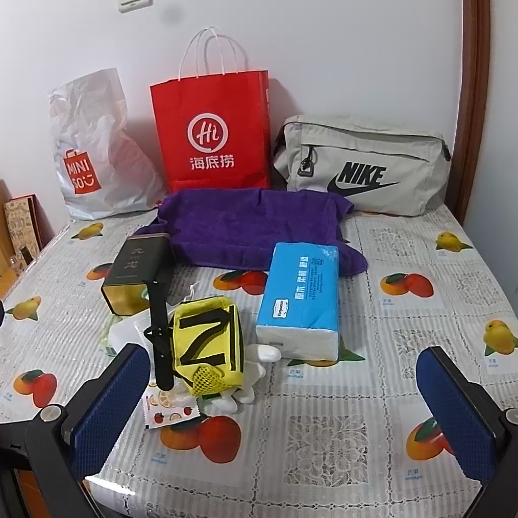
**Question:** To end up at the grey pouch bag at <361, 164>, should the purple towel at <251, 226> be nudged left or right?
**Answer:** Right

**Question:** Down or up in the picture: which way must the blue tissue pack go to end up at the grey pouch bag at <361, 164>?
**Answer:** Up

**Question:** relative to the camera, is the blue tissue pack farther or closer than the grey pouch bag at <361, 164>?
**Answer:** Closer

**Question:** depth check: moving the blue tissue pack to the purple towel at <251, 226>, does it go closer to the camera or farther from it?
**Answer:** Farther

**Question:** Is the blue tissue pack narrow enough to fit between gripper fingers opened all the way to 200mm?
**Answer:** Yes

